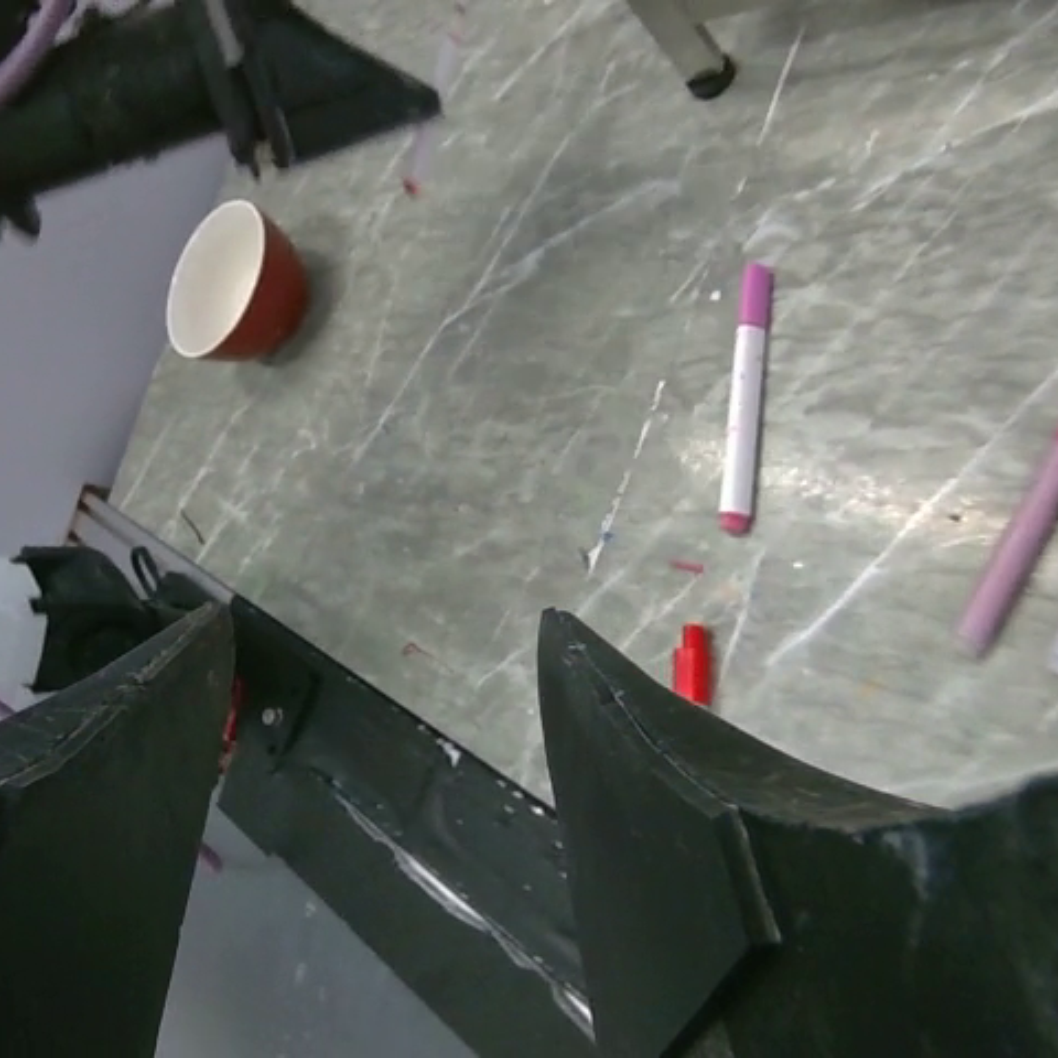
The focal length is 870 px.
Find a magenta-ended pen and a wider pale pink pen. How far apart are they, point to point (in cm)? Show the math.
Magenta-ended pen: pixel (754, 303), depth ≈ 38.7 cm
Wider pale pink pen: pixel (1019, 545), depth ≈ 29.9 cm
Difference across the image ≈ 12.1 cm
Depth difference = 38.7 − 29.9 = 8.8 cm
Distance = √(difference across the image² + depth difference²) = √(12.1² + 8.8²) = 15.0 cm
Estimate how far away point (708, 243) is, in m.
0.419
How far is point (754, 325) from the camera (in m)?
0.386
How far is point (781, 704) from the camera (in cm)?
35.0
